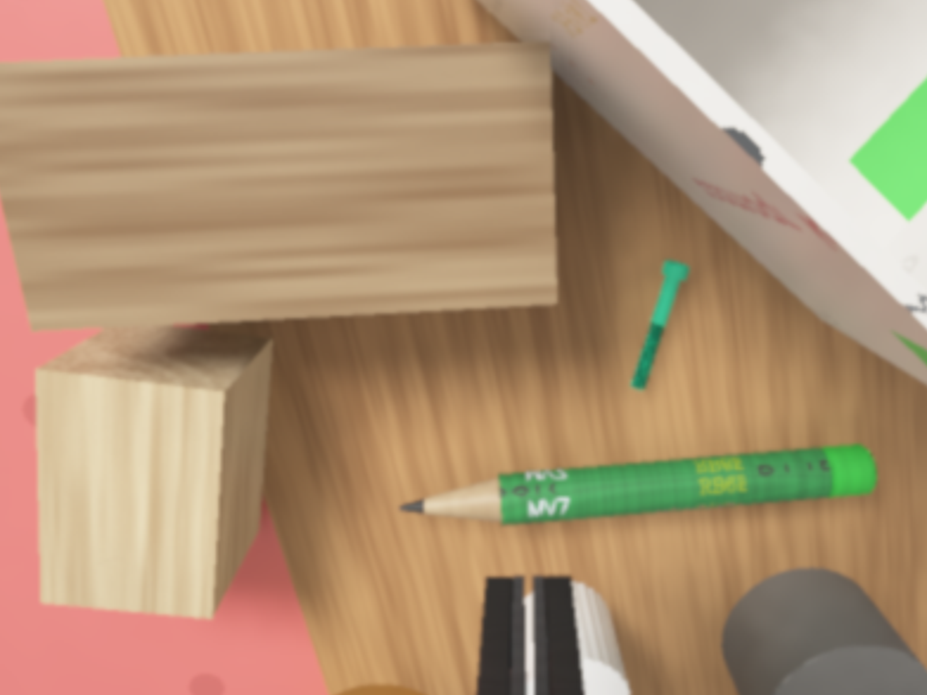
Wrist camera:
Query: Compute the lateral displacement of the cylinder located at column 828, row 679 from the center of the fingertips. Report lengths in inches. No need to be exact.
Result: right: 3
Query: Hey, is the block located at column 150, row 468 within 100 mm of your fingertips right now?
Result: yes
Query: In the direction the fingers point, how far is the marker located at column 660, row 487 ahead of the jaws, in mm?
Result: 72
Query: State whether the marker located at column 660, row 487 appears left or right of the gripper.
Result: right
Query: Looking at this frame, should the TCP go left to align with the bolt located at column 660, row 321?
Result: no
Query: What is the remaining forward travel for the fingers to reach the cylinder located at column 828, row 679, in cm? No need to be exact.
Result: 6
